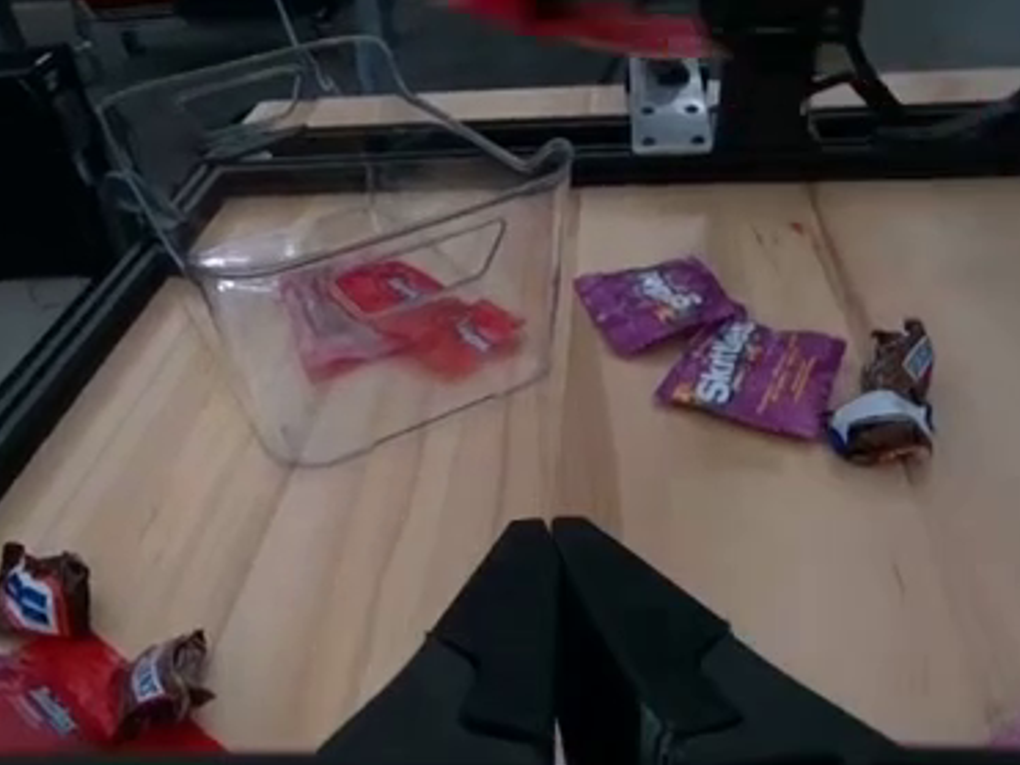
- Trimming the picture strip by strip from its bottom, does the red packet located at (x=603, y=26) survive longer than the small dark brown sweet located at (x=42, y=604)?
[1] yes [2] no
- [1] yes
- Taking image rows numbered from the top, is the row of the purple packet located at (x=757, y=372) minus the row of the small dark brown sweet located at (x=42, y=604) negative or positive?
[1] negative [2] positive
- [1] negative
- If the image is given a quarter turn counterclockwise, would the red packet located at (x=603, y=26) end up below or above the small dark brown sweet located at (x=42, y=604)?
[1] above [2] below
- [1] above
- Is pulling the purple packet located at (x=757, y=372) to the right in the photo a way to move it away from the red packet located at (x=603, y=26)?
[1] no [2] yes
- [2] yes
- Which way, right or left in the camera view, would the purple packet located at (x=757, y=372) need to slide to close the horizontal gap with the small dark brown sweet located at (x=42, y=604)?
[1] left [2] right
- [1] left
